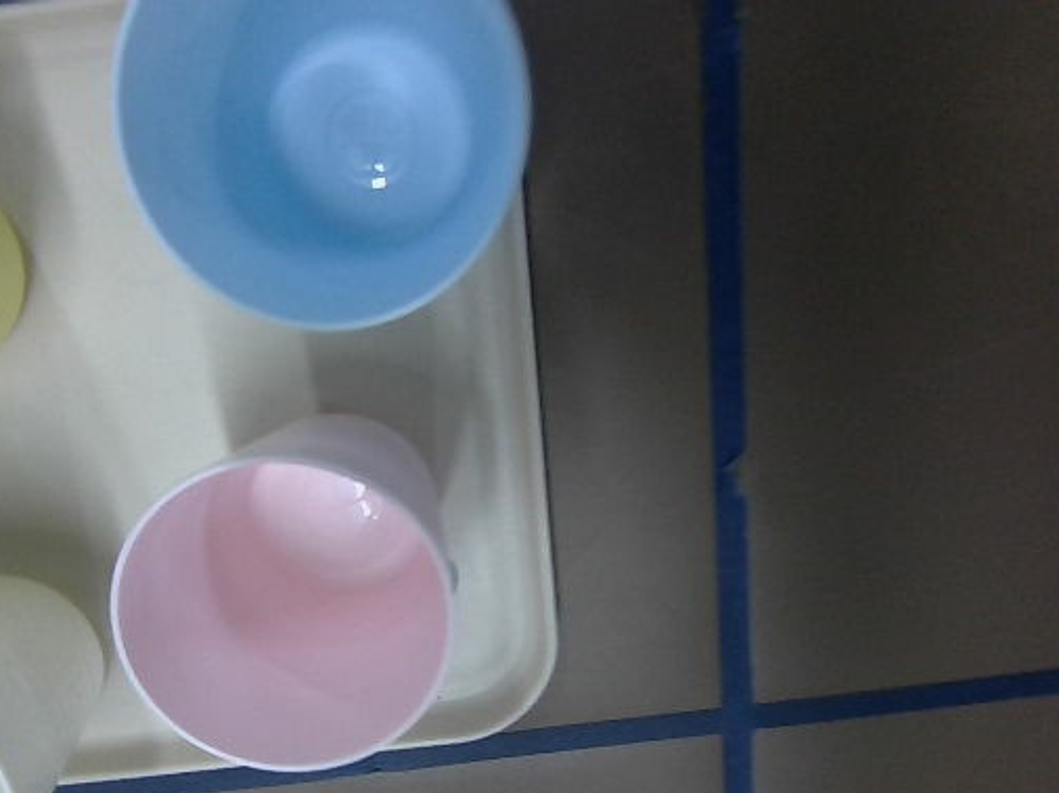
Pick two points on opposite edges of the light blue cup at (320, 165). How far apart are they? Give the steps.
Real size ≈ 7.5 cm
Opposite edges: (124, 165), (524, 165)
Size in pixels = 524 - 124 = 400 px
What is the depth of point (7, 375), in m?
0.28
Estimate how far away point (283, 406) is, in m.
0.28
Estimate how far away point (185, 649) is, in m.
0.24
